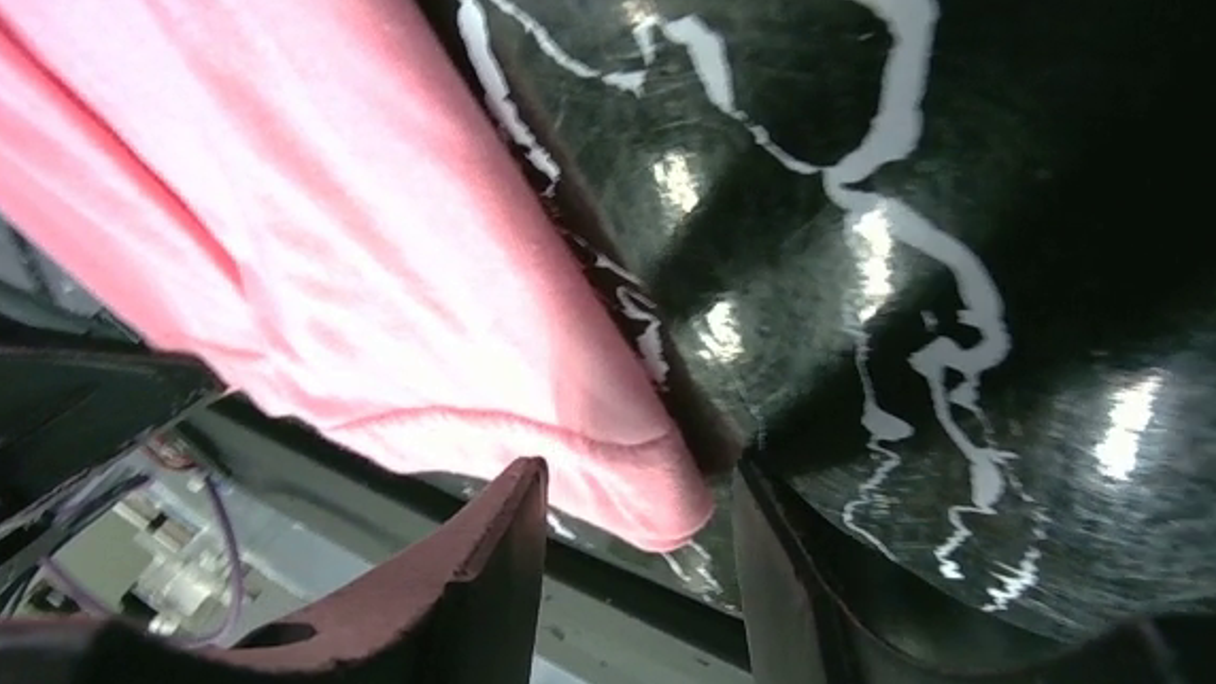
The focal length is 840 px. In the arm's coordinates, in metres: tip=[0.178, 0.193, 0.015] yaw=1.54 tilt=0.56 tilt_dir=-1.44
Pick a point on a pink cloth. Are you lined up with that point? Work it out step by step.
Pink cloth: at (222, 117)
Spot straight below the gripper: (638, 474)
Gap right in the image ≈ -0.079 m
Gap up in the image ≈ 0.048 m
Image right, in the arm's axes = (cos(yaw), sin(yaw)) = (cos(1.54), sin(1.54)) = (0.031, 1.000)
Image up, in the arm's axes = (-sin(yaw), cos(yaw)) = (-1.000, 0.031)
Move = gap right × image right + gap up × image up = -0.079 × (0.031, 1.000) + 0.048 × (-1.000, 0.031) = (-0.050, -0.078) m
New position = tip + move = (0.178, 0.193) + (-0.050, -0.078) = (0.128, 0.115) m
Length of the move = √((-0.050)² + (-0.078)²) = 0.093 m
Lined up (within 0.02 m)? 0.093 ≥ 0.02, so no
